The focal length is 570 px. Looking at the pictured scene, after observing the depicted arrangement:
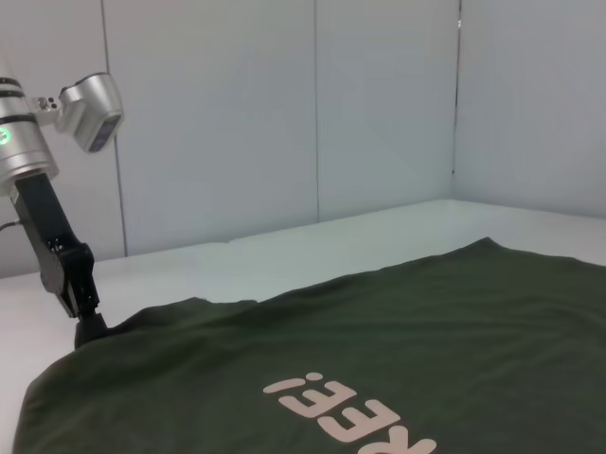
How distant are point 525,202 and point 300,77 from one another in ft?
1.771

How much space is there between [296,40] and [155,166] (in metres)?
0.355

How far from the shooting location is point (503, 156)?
1238 mm

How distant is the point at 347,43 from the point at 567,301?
2.268 feet

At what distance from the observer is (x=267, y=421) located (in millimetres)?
401

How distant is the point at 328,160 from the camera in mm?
1134

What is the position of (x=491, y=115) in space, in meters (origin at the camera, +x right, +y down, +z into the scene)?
(0.397, -0.247, 1.250)

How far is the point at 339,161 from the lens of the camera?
1.152 m

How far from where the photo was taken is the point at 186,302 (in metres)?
0.624

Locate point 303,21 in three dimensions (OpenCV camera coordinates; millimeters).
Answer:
(-9, -381, 1053)

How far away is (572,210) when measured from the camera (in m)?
1.124

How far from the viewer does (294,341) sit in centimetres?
53.2

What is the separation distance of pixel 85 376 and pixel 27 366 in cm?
9.4

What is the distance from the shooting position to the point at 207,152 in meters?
0.976

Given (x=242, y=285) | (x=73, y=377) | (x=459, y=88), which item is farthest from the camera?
(x=459, y=88)

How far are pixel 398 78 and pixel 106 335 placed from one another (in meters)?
0.885

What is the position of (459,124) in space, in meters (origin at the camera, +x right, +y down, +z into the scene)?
(0.347, -0.242, 1.323)

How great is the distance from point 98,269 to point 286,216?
38.4 centimetres

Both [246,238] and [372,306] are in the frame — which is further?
[246,238]

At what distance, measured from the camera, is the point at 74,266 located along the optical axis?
500mm

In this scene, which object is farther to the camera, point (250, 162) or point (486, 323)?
point (250, 162)

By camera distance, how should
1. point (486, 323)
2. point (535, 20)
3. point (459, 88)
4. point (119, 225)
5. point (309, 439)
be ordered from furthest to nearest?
point (459, 88), point (535, 20), point (119, 225), point (486, 323), point (309, 439)

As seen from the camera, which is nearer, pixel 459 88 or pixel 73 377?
pixel 73 377
